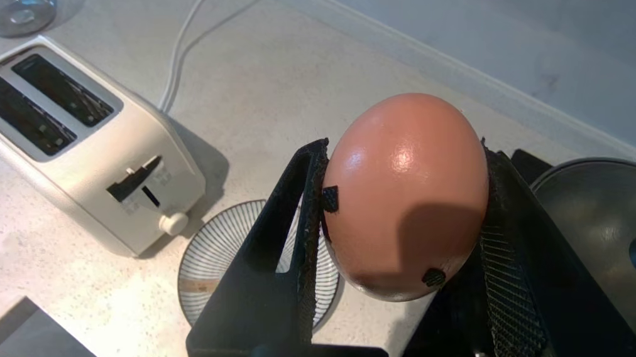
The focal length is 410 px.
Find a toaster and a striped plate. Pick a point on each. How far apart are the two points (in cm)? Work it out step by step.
Toaster: pixel (78, 140), depth ~ 37.9 cm
Striped plate: pixel (209, 265), depth ~ 47.6 cm
Gap across the image ~ 16.4 cm
Depth gap = 47.6 - 37.9 = 9.7 cm
Straight-line distance = sqrt(gap across the image**2 + depth gap**2) = sqrt(16.4**2 + 9.7**2) = 19.1 cm
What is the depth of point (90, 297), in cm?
45.9
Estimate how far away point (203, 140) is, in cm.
58.3
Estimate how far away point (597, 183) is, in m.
0.442
